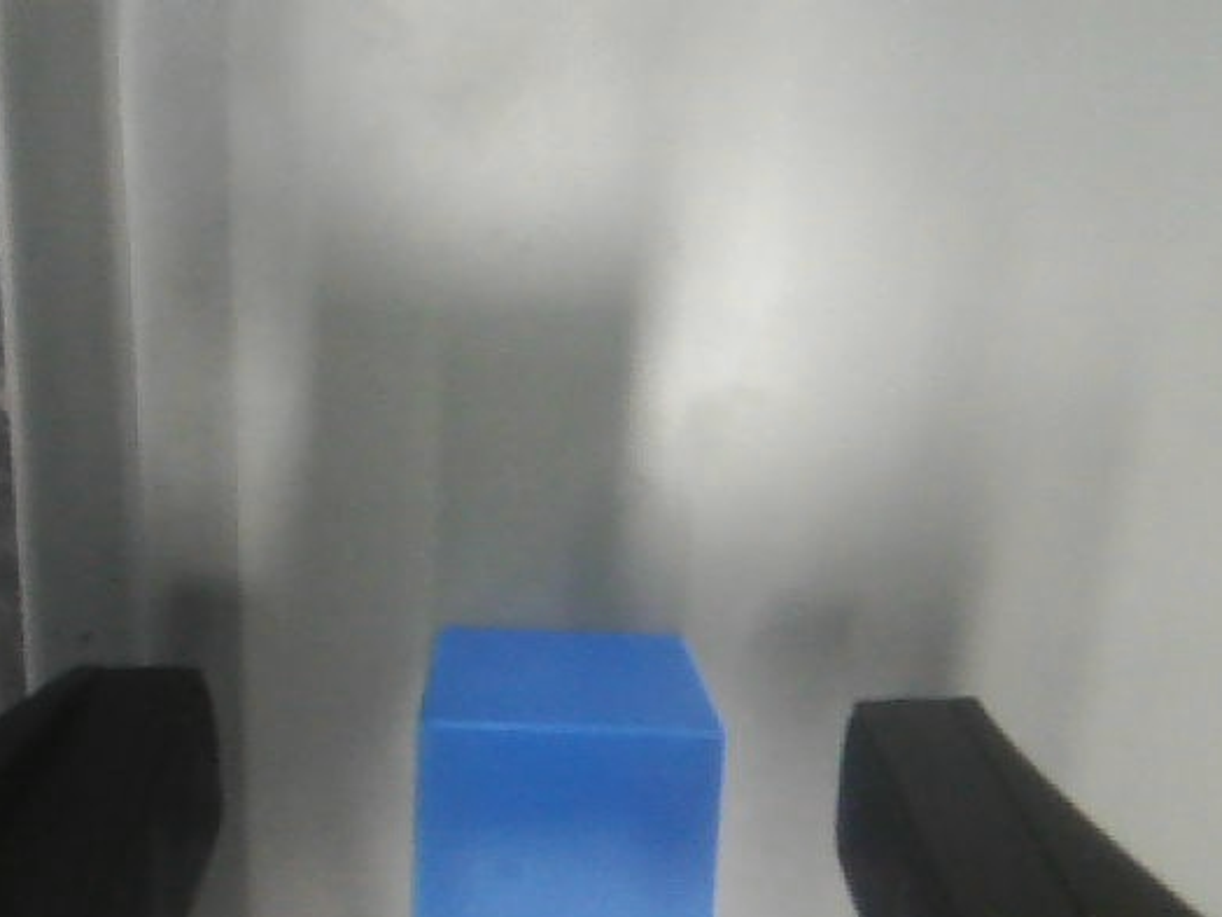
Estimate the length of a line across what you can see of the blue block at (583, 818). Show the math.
Real size ≈ 3.4 cm
Edges: (419, 812), (717, 823)
Apparent size = sqrt((717 - 419)^2 + (823 - 812)^2) = 298 px
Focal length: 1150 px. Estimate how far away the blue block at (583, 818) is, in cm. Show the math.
Depth = focal length * real size / apparent size = 1150 * 3.4 / 298 = 13.1 cm
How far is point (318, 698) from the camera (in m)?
0.165
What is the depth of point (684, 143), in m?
0.151
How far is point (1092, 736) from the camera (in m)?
0.171
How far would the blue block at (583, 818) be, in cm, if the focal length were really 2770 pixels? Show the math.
Depth = focal length * real size / apparent size = 2770 * 3.4 / 298 = 31.6 cm
